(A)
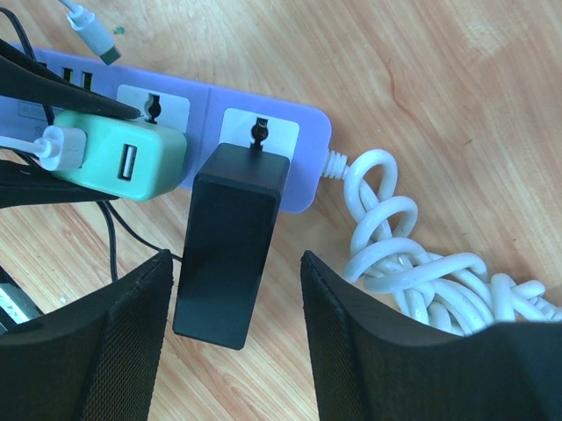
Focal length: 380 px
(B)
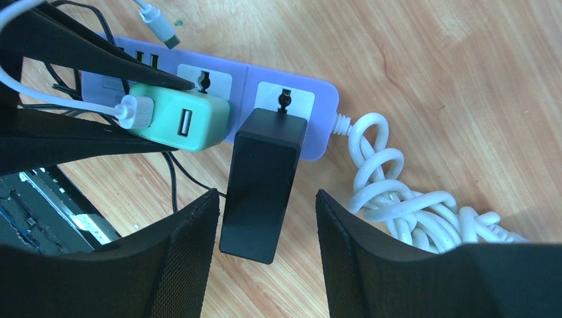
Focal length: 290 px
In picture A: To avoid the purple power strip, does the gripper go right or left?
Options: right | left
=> right
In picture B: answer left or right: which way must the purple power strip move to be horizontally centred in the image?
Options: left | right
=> right
